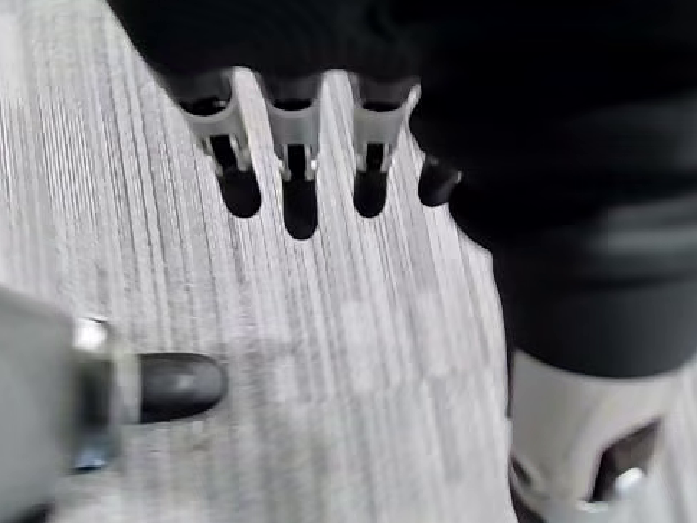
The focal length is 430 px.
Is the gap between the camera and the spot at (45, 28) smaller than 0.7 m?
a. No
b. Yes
b.
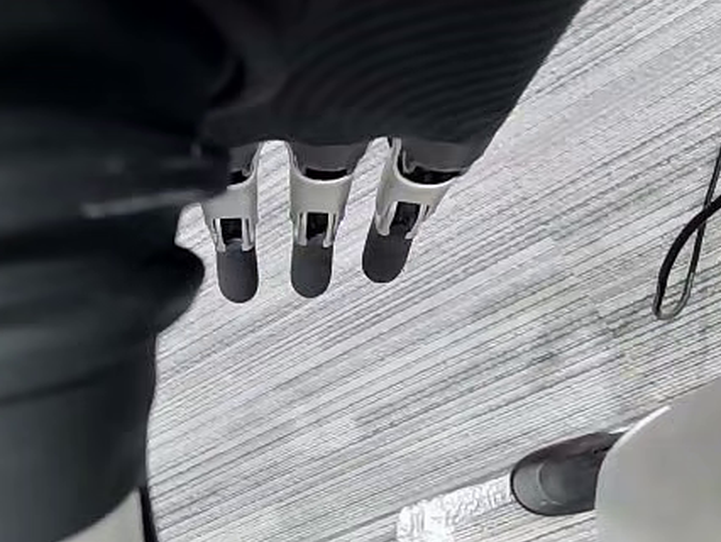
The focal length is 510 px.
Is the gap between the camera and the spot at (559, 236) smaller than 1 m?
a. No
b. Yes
b.
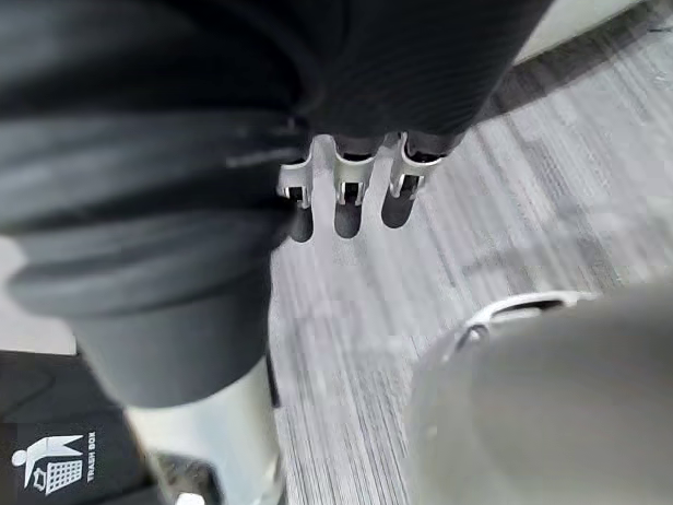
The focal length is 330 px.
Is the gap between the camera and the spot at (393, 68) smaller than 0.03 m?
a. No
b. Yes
a.
